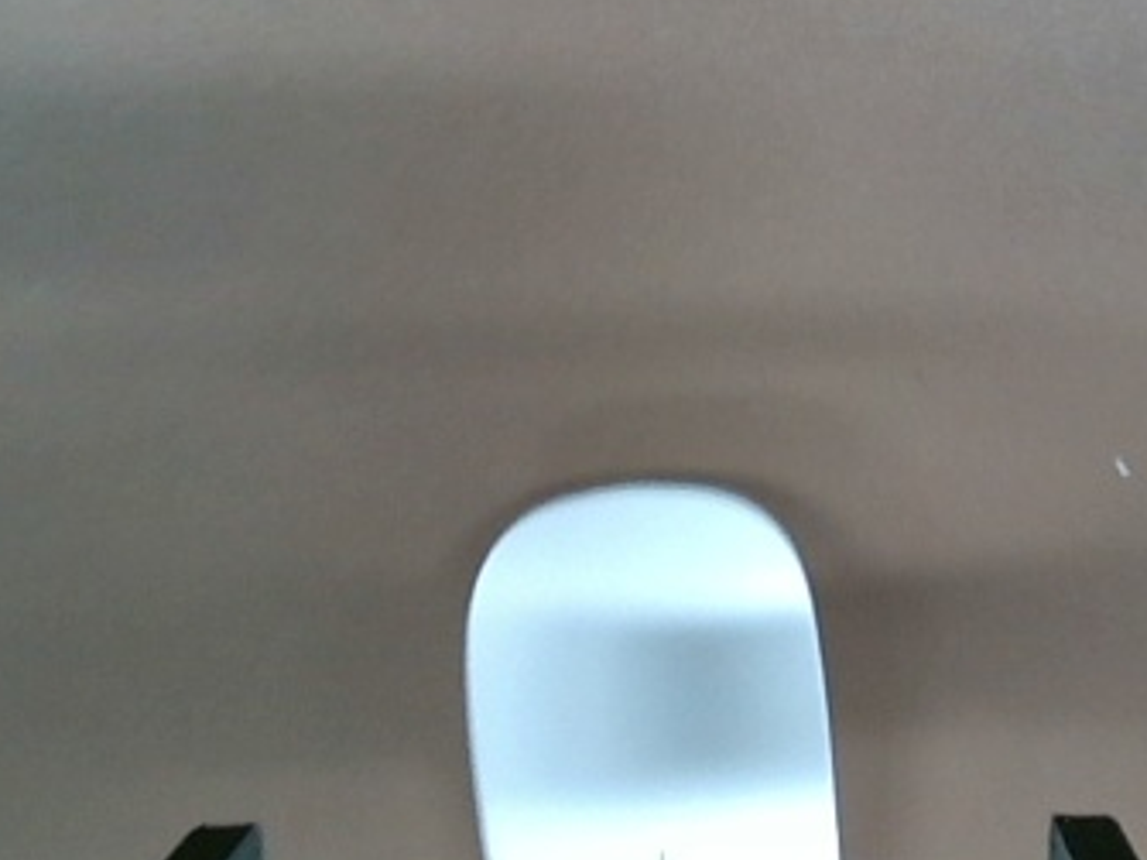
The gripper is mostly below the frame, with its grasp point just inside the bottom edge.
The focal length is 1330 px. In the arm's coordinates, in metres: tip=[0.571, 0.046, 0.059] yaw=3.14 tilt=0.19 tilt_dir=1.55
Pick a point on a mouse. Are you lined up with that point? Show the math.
Mouse: at (655, 779)
Where the gripper would land: (684, 633)
Error right in the picture ≈ -0.006 m
Error up in the picture ≈ -0.026 m
Picture right, in the arm's axes = (cos(yaw), sin(yaw)) = (cos(3.14), sin(3.14)) = (-1.000, 0.002)
Picture up, in the arm's axes = (-sin(yaw), cos(yaw)) = (-0.002, -1.000)
Move = error right * picture right + error up * picture up = -0.006 * (-1.000, 0.002) + (-0.026) * (-0.002, -1.000) = (0.006, 0.026) m
Target = tip + move = (0.571, 0.046) + (0.006, 0.026) = (0.577, 0.072) m
Length of the move = sqrt(0.006^2 + 0.026^2) = 0.027 m
Lined up (within 0.02 m)? 0.027 >= 0.02, so no
